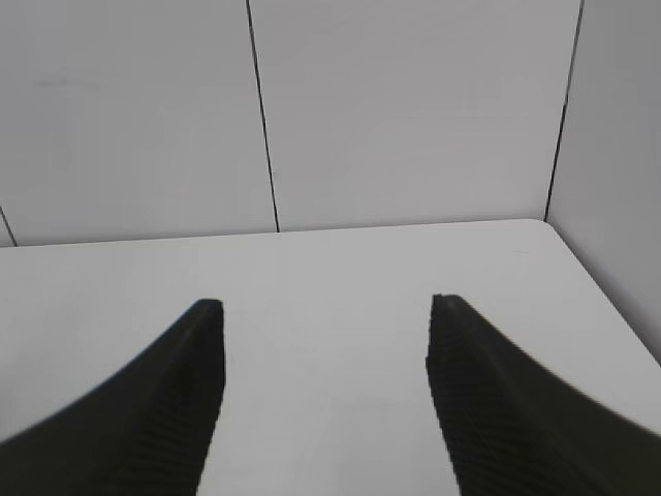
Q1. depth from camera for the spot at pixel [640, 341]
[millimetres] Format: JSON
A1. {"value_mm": 521}

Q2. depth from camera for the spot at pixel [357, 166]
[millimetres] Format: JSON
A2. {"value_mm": 681}

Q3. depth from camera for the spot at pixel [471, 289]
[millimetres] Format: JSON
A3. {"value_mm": 587}

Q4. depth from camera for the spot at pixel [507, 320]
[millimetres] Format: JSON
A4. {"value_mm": 539}

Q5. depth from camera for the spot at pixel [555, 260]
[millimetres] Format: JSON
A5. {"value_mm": 627}

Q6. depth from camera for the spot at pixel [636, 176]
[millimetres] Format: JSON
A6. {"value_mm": 507}

